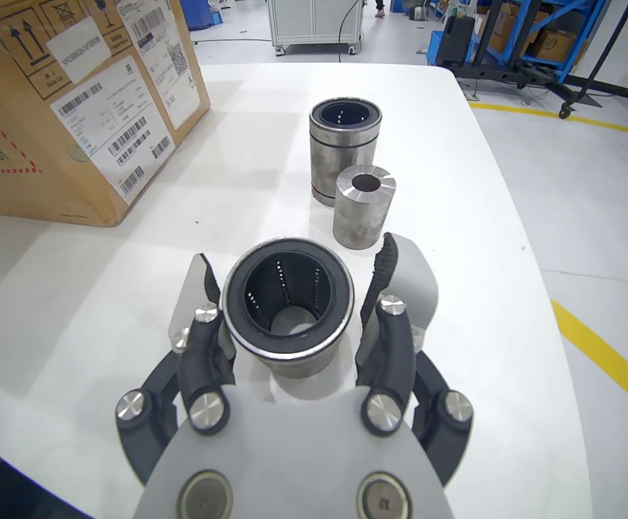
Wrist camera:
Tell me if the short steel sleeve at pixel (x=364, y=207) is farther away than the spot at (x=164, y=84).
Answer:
nope
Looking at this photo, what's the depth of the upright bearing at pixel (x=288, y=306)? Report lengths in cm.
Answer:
14.6 cm
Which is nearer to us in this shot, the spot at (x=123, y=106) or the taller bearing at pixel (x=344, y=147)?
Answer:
the taller bearing at pixel (x=344, y=147)
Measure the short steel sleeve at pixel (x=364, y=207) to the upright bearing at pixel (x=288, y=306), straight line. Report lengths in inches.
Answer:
3.0 in
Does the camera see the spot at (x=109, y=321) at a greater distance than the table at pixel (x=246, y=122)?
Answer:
nope
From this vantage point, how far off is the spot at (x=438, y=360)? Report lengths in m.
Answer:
0.131 m
